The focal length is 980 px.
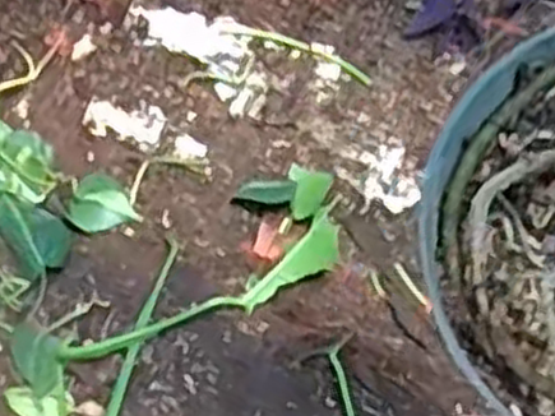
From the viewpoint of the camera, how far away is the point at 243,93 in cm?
85.1

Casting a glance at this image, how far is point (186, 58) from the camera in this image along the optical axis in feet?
2.826

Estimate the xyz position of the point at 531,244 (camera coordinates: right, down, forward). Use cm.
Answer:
(8.6, 1.2, 33.2)

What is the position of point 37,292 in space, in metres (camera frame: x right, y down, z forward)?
(-0.185, 0.065, 0.754)

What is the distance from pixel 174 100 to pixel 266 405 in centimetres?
27.5

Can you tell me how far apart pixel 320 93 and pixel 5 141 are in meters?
0.269

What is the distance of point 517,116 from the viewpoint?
343mm

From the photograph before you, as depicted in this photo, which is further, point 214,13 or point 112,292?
point 214,13

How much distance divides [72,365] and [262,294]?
154mm

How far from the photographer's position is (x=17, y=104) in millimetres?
828

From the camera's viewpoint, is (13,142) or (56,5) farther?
(56,5)

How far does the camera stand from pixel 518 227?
0.336 meters

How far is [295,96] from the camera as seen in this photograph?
0.849 m

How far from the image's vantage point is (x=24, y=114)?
82.6cm

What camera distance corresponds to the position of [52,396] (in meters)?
0.722

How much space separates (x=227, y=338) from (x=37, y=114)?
0.256 metres

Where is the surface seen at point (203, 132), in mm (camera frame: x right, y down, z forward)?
(-63, -65, 836)

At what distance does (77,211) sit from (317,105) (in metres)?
0.224

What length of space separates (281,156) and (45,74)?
0.217 m

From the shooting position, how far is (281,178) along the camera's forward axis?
818 mm
